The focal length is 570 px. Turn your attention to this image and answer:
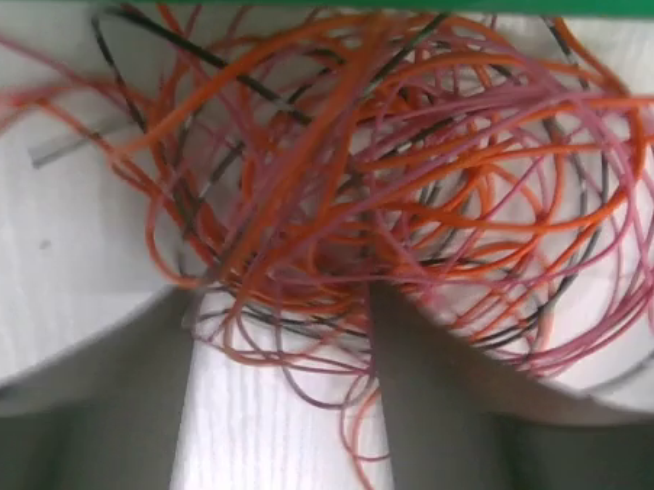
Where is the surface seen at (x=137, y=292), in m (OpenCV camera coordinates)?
(-0.052, 0.013, 0.150)

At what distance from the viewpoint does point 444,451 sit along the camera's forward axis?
0.268ft

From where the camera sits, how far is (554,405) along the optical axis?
74 mm

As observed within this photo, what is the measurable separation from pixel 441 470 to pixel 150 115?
0.095 metres

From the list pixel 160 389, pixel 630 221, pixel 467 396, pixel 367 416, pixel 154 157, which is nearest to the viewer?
pixel 467 396

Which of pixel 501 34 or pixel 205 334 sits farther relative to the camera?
pixel 205 334

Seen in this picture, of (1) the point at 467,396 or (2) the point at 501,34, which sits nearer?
(1) the point at 467,396

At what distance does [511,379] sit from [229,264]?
73 mm

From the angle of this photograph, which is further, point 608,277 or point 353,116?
point 608,277

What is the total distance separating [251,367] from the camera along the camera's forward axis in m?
0.169

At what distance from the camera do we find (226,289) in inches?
5.71

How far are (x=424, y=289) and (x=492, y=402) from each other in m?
0.079

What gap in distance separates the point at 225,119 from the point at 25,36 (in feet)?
0.152

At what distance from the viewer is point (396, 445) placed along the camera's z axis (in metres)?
0.115

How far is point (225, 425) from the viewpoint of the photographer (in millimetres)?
178

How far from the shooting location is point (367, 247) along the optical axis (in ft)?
0.459

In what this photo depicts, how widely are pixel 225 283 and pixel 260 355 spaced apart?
0.104 ft

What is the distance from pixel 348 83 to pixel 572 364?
12.0cm

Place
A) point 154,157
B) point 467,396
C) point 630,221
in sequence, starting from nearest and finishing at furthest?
1. point 467,396
2. point 154,157
3. point 630,221

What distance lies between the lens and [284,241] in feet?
0.433

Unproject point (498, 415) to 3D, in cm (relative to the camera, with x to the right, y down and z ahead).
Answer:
(2.0, 2.0, 6.7)

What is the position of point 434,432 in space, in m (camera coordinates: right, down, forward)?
(0.016, 0.028, 0.087)

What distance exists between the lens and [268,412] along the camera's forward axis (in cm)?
17.8
